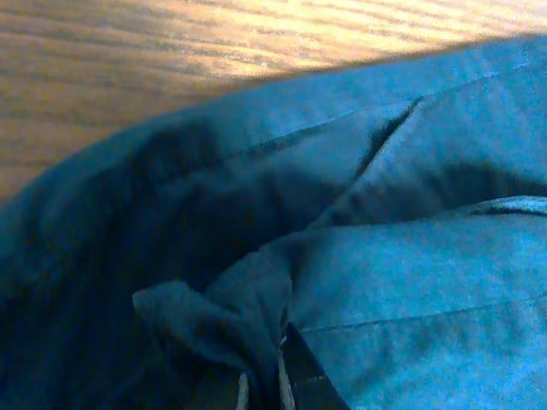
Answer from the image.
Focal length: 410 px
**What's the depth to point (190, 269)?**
114 mm

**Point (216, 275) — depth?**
116 mm

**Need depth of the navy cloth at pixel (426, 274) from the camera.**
141 mm

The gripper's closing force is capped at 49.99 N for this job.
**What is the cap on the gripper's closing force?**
The closing force is capped at 49.99 N.

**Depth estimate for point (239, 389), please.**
64 mm

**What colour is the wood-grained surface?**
Light brown

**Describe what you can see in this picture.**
A piece of fabric with folds and stitched seams lies bunched up and fills most of the view. Behind it, along the top, is a surface with a visible wood grain.

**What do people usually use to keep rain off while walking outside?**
An umbrella

